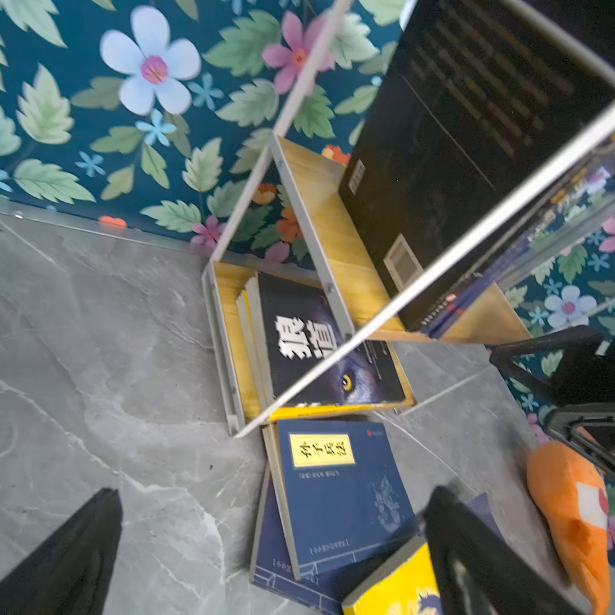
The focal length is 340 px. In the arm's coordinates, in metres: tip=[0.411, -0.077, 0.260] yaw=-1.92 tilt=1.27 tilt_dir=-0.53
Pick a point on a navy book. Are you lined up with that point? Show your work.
Navy book: pixel (345, 509)
Where the gripper would land if lowered vertically: (104, 604)
Offset right in the image ≈ 0.210 m
Offset up in the image ≈ 0.079 m
Image right, in the arm's axes = (cos(yaw), sin(yaw)) = (cos(-1.92), sin(-1.92)) = (-0.342, -0.940)
Image up, in the arm's axes = (-sin(yaw), cos(yaw)) = (0.940, -0.342)
Move = offset right × image right + offset up × image up = 0.210 × (-0.342, -0.940) + 0.079 × (0.940, -0.342) = (0.002, -0.224) m
Goal = tip + move = (0.411, -0.077) + (0.002, -0.224) = (0.413, -0.301) m
Distance to move = √(0.002² + (-0.224)²) = 0.224 m
Lined up (within 0.02 m)? 0.224 ≥ 0.02, so no
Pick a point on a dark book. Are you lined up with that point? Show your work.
Dark book: pixel (291, 327)
Where the gripper would land if lowered vertically: (104, 604)
Offset right in the image ≈ 0.117 m
Offset up in the image ≈ 0.234 m
Image right, in the arm's axes = (cos(yaw), sin(yaw)) = (cos(-1.92), sin(-1.92)) = (-0.342, -0.940)
Image up, in the arm's axes = (-sin(yaw), cos(yaw)) = (0.940, -0.342)
Move = offset right × image right + offset up × image up = 0.117 × (-0.342, -0.940) + 0.234 × (0.940, -0.342) = (0.180, -0.190) m
Goal = tip + move = (0.411, -0.077) + (0.180, -0.190) = (0.591, -0.267) m
Distance to move = √(0.180² + (-0.190)²) = 0.262 m
Lined up (within 0.02 m)? 0.262 ≥ 0.02, so no
